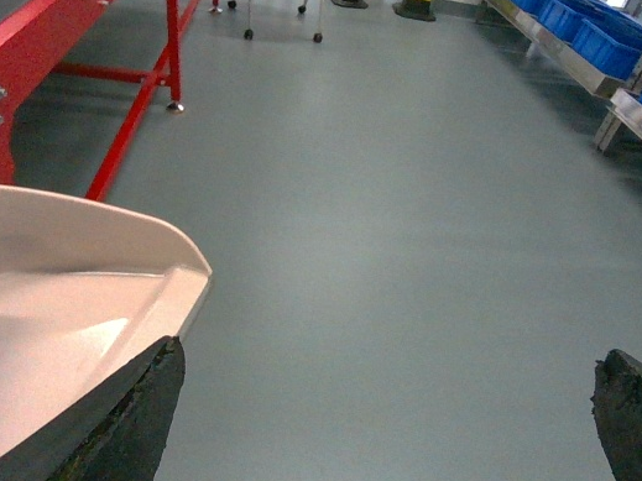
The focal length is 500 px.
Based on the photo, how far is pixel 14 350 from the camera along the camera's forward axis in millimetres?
245

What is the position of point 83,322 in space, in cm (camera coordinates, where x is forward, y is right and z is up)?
(26.0, -12.2, -4.2)

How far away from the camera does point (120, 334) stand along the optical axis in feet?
0.835

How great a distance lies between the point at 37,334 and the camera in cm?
25.2

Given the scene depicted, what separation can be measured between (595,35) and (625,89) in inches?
17.03

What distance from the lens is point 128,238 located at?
11.00 inches

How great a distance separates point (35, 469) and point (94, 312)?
214 mm

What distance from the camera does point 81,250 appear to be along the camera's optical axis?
279mm

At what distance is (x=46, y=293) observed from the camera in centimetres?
26.9

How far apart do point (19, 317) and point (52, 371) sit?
0.040 m

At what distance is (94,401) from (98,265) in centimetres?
22.2

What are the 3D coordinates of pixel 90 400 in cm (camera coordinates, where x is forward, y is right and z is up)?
(8.0, -3.6, -2.5)

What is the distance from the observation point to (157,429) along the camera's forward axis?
0.091m

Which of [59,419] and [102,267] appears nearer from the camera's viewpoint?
[59,419]

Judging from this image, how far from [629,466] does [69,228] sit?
27.4 cm

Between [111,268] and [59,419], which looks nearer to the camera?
[59,419]

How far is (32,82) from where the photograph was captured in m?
0.801

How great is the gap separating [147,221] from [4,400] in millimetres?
108

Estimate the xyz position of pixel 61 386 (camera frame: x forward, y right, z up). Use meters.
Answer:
(0.234, -0.120, -0.068)

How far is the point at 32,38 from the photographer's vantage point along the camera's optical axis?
2.587 feet
